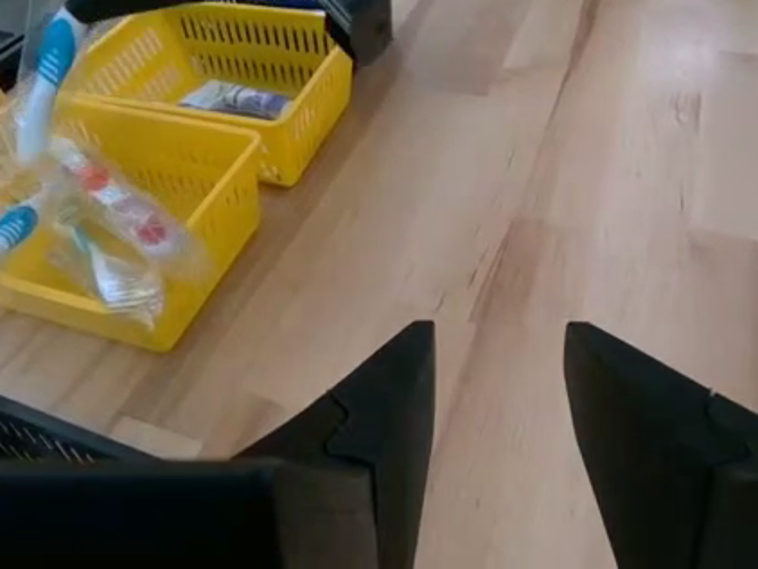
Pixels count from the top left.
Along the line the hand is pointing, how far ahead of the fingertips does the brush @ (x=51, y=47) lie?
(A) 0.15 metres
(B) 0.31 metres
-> (A) 0.15 metres
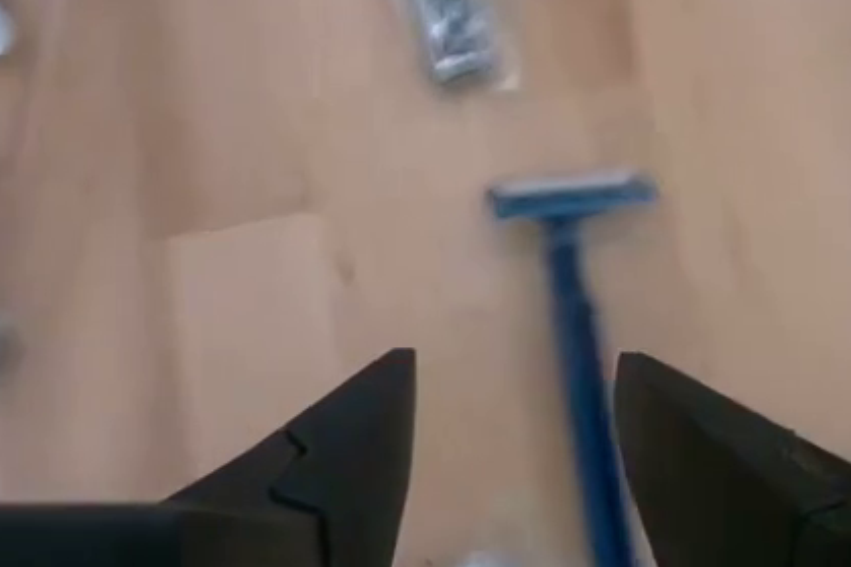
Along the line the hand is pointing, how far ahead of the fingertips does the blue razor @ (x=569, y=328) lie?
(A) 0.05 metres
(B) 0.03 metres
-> (A) 0.05 metres
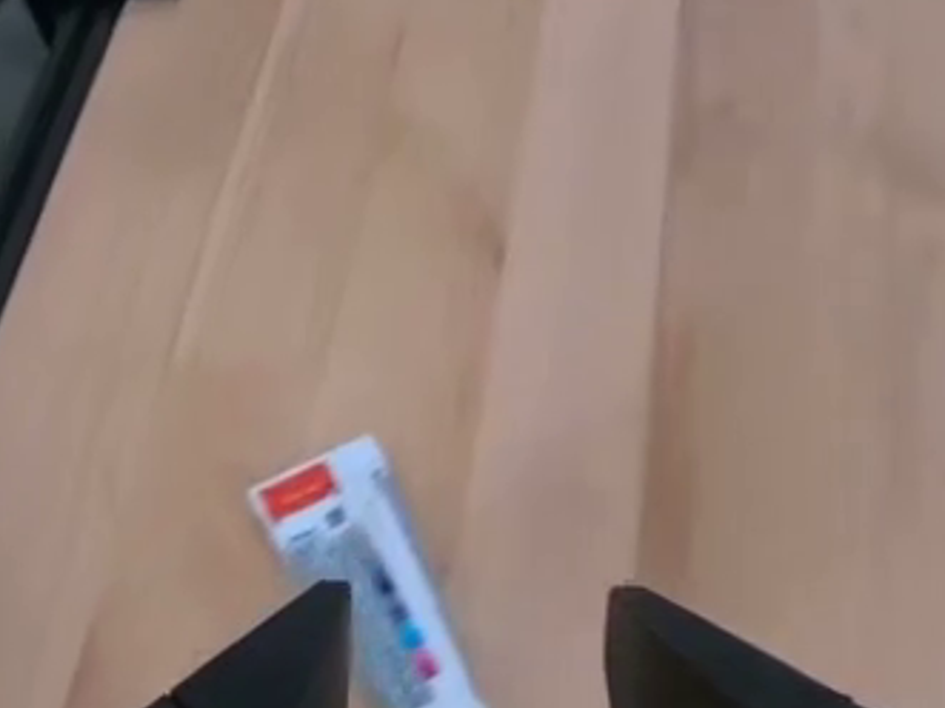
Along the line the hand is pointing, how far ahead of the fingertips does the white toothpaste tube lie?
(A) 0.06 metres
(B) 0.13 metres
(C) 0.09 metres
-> (C) 0.09 metres
